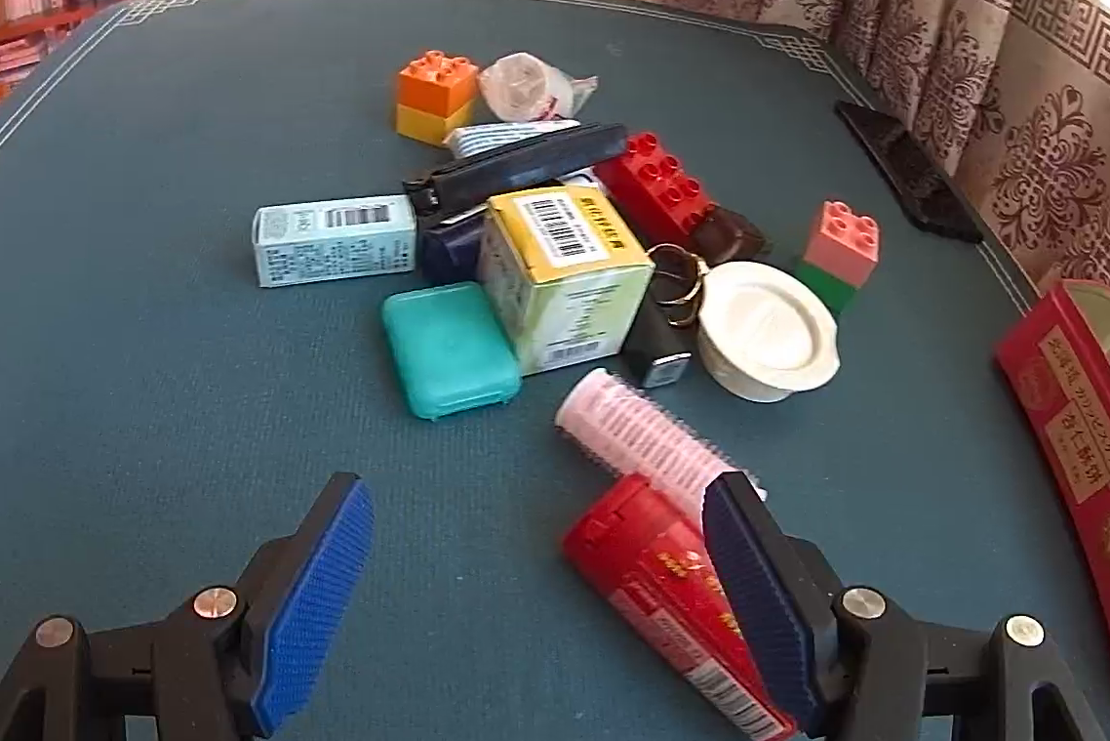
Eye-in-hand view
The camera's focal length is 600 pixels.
Tell me how wide the teal plastic box at column 454, row 355 is.
Answer: about 4.0 centimetres
Is the yellow-topped carton nearer to the camera than the white lid, or the other way round?
Answer: the yellow-topped carton
